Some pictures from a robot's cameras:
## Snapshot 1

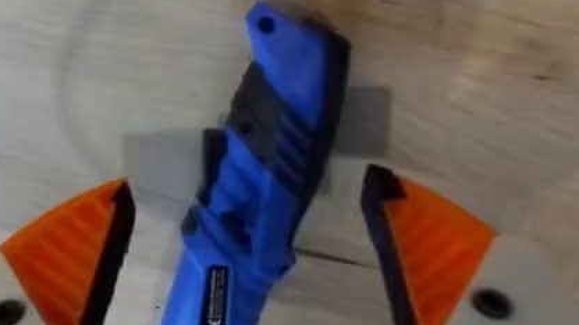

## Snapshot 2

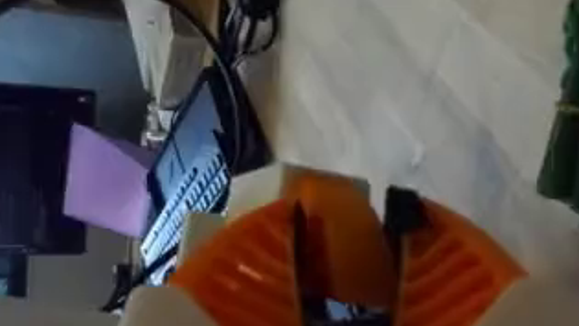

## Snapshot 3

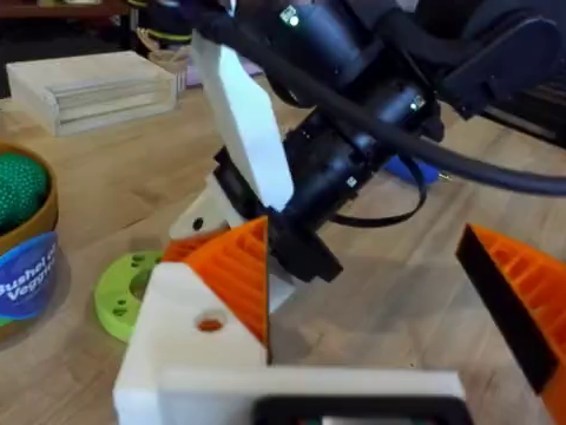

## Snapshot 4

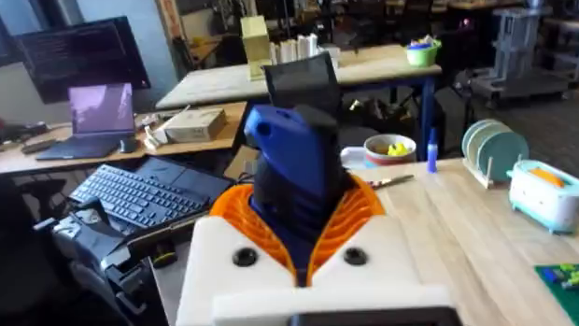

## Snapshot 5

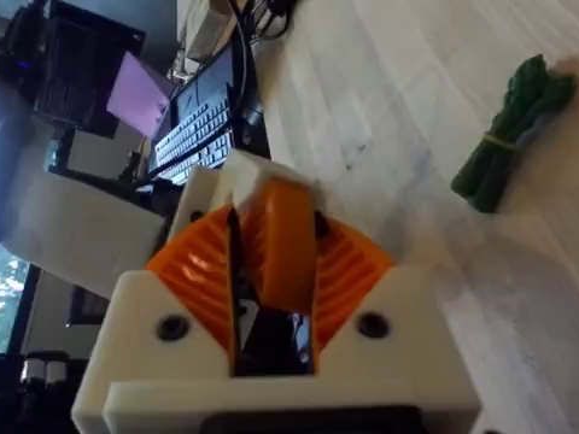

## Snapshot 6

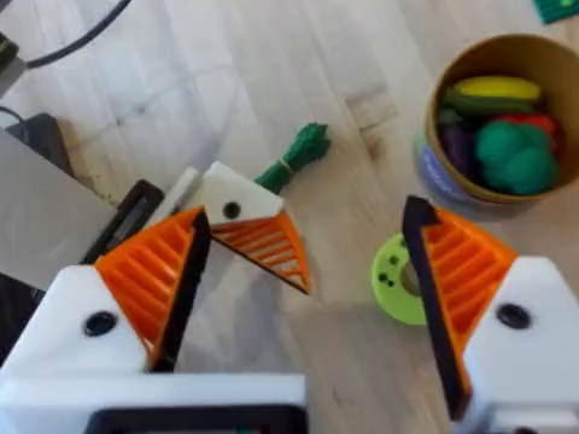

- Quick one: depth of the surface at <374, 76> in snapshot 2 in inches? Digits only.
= 21.1
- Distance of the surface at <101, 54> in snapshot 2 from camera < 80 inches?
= No
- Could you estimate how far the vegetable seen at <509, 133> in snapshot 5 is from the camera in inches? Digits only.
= 11.6
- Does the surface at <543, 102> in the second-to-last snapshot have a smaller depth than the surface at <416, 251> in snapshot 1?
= No
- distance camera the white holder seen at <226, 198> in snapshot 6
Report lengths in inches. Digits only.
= 10.5
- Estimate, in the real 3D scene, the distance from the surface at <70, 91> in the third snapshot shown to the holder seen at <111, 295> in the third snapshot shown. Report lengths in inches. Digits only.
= 12.6
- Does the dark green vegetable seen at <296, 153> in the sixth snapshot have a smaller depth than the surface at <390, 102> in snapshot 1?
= No
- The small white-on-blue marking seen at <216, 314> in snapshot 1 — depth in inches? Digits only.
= 9.3
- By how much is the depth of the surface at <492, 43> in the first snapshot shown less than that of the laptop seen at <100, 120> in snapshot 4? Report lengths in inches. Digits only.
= 57.2
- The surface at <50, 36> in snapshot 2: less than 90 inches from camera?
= No
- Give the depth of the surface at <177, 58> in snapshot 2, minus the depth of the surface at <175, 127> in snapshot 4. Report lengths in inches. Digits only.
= 9.2
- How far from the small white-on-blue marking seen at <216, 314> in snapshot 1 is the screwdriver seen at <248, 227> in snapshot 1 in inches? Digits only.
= 1.8
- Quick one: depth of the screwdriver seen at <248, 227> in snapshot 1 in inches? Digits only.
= 8.9
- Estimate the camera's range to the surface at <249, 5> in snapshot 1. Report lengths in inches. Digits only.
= 9.3
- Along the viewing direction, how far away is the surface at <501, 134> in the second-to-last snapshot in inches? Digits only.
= 11.7
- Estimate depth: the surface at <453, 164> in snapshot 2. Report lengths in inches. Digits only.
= 16.6
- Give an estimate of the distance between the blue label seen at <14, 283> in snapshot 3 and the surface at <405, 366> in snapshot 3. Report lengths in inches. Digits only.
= 11.5
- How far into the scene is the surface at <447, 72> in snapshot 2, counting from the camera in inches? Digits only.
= 17.2
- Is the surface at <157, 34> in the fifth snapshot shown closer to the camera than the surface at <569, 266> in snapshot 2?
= No
